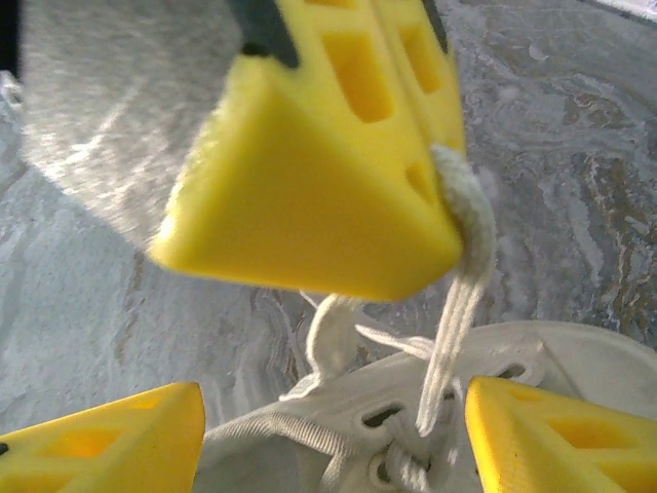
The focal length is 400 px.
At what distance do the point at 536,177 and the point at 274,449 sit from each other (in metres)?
0.26

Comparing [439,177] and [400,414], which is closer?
[439,177]

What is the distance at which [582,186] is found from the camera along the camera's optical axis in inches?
11.14

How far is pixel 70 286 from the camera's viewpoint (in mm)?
296

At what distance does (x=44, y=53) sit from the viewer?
4.5 centimetres

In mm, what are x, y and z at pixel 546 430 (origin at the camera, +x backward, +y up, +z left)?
(-66, -31, -36)

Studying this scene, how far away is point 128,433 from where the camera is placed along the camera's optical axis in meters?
0.07

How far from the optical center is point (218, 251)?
0.05 meters

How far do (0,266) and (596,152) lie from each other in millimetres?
474

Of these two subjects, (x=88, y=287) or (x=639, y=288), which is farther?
(x=88, y=287)

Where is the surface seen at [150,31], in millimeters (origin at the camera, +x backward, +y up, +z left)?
(-37, 20, 17)

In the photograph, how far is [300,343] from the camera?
0.24 m

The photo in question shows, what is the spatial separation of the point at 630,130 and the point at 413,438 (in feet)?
1.01

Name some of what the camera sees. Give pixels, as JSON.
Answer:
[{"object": "lace", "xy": [475, 247]}]

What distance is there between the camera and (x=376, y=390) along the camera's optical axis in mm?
153

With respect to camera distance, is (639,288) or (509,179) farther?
(509,179)

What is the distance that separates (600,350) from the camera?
169 millimetres

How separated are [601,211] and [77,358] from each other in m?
0.36
